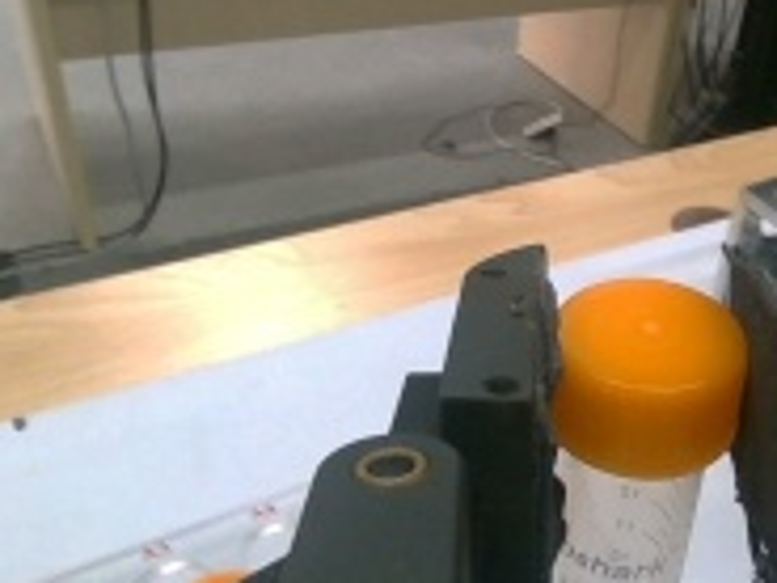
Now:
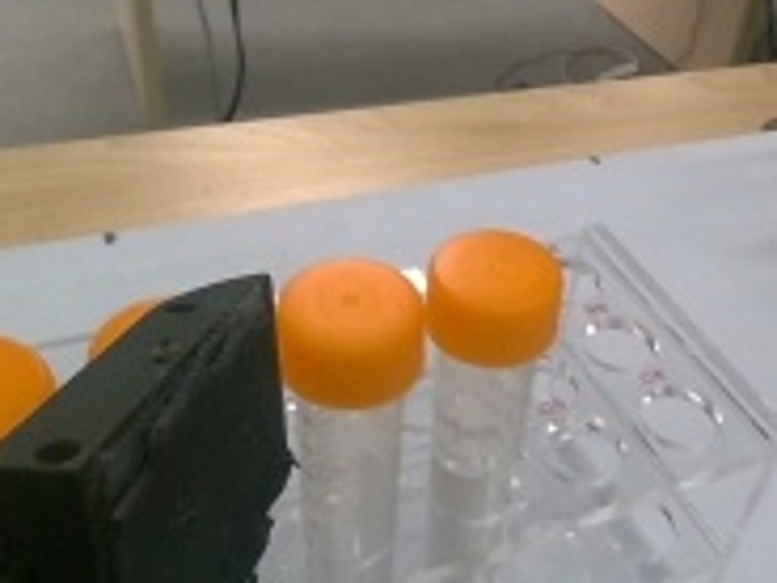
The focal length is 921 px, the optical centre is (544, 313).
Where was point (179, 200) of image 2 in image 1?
[92, 362]
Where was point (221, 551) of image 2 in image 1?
on the gripper
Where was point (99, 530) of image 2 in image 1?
on the gripper
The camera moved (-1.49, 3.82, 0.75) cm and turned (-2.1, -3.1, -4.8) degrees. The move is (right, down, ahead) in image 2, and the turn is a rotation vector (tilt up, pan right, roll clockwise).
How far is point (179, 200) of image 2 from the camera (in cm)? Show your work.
In image 1: (92, 362)
Lens distortion: small
With the camera's turn undone = (92, 362) rotated by (2.1, 3.1, 4.8) degrees = (151, 292)
Disparity in y = 292 - 200 = 92 px
Pixels from centre = 292 - 313 = -21 px
Depth = (focal length * move down - pixels from centre * move ahead) / disparity = (921 * 3.82 - (-21) * 0.75) / 92 = (3518.22 - (-15.75)) / 92 = 3533.97 / 92 = 38.4 cm
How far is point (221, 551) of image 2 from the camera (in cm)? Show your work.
In image 1: it moves with the camera, so can't triangulate
Depth by eye: about 8.2 cm
